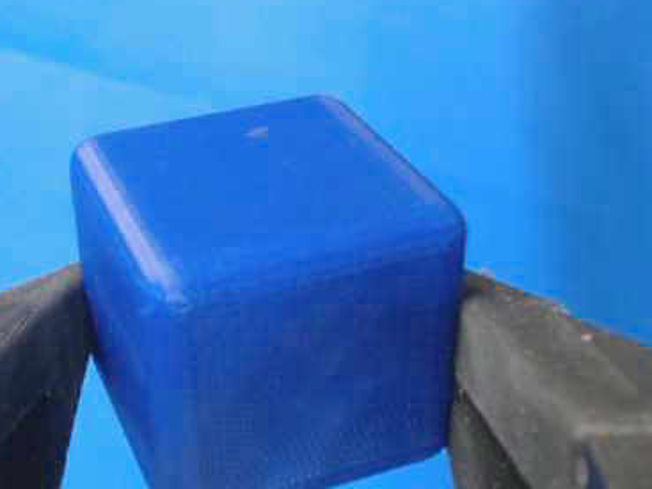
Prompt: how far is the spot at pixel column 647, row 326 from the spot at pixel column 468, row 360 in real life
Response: 19.0 in.

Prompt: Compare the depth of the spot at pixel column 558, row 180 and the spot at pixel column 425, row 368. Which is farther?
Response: The spot at pixel column 558, row 180.

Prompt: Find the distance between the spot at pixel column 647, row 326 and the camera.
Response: 23.2 in.

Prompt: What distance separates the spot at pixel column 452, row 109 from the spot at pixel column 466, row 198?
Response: 2.2 in.

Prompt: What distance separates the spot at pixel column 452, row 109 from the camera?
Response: 24.2 in.

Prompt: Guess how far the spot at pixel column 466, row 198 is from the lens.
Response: 23.1 in.

